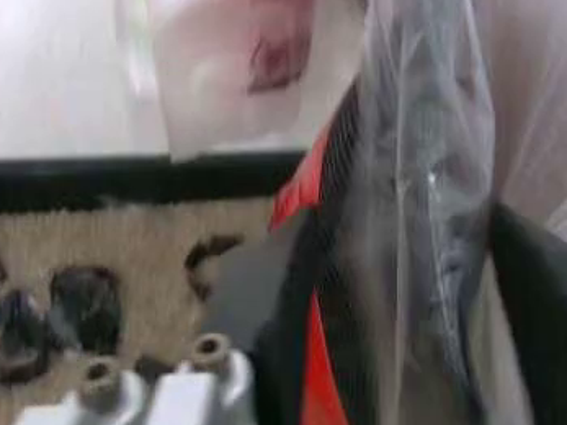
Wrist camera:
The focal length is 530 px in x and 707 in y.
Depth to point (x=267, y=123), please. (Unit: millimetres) 373 mm
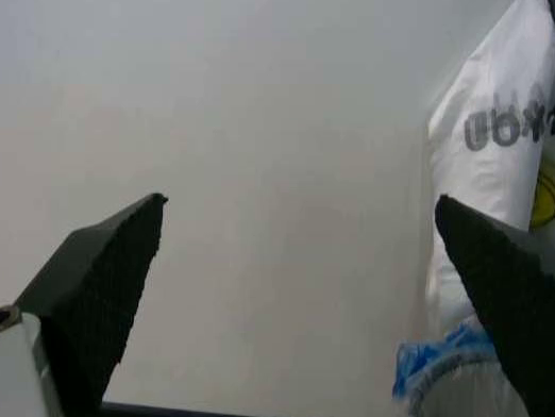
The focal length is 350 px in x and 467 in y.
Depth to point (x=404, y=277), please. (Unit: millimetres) 489 mm
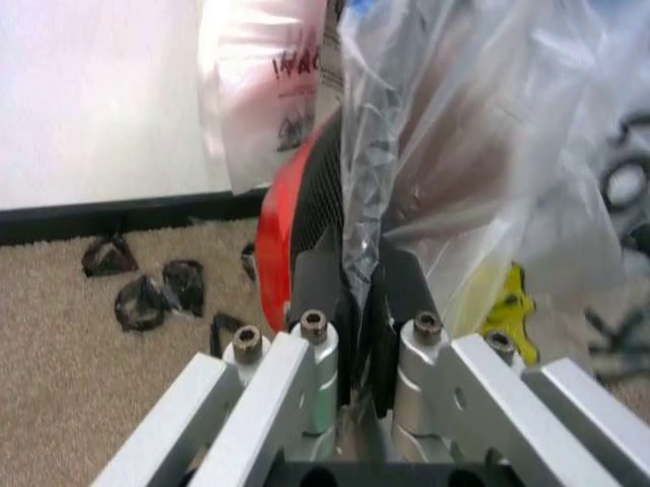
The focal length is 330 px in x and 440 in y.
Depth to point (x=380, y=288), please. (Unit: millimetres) 101 mm
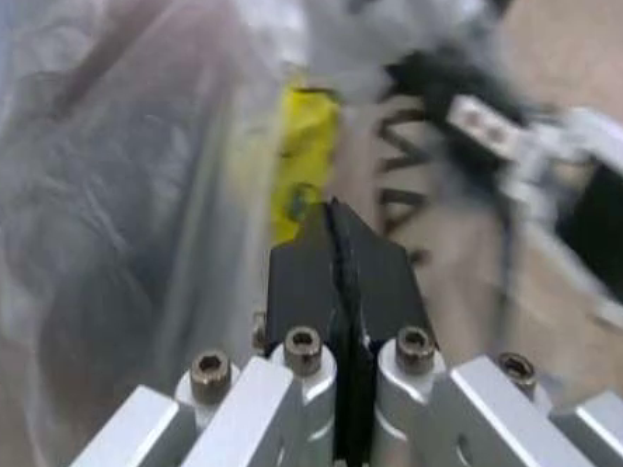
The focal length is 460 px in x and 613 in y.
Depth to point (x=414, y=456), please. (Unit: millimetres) 91 mm
